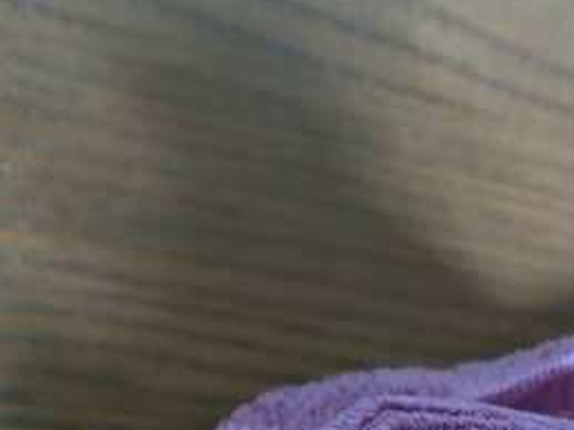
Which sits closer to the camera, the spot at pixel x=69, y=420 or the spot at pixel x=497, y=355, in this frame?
spot at pixel x=69, y=420
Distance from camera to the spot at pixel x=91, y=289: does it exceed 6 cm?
yep
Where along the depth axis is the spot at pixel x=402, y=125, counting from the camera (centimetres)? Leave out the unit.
18.5
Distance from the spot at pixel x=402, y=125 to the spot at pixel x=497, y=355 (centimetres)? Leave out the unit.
6.3
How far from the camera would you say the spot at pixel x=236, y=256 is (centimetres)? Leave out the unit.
16.1
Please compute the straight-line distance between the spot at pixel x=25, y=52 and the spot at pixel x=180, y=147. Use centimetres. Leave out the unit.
3.9
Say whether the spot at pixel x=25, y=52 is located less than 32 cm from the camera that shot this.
yep
